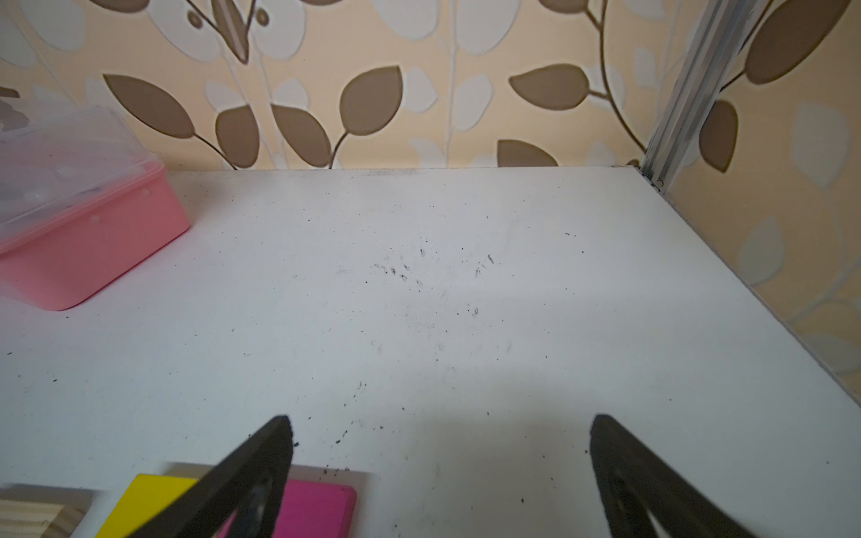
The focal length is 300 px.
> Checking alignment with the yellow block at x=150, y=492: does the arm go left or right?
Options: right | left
left
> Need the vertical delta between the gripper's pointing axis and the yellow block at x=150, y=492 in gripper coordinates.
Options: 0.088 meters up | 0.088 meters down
0.088 meters down
